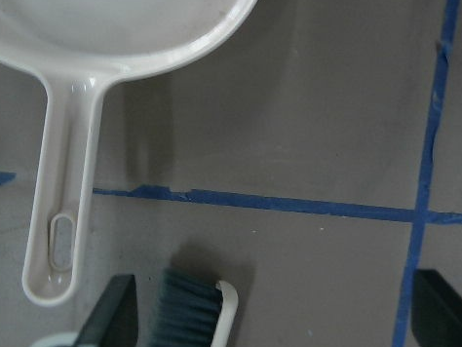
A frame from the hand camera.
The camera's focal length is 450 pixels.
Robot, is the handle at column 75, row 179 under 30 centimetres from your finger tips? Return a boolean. True
